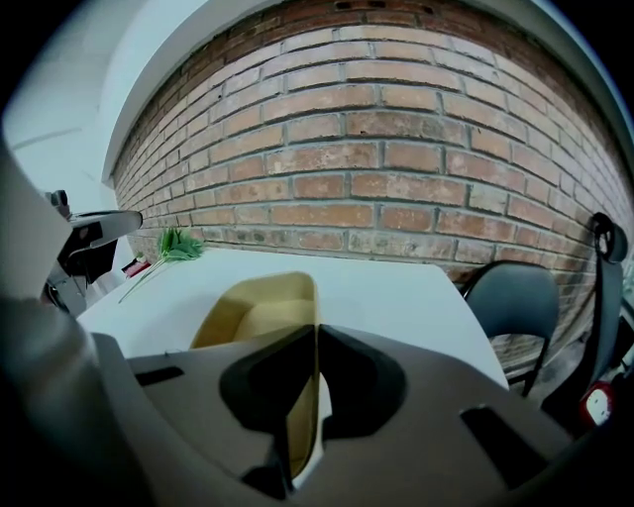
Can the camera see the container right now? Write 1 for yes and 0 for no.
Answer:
1
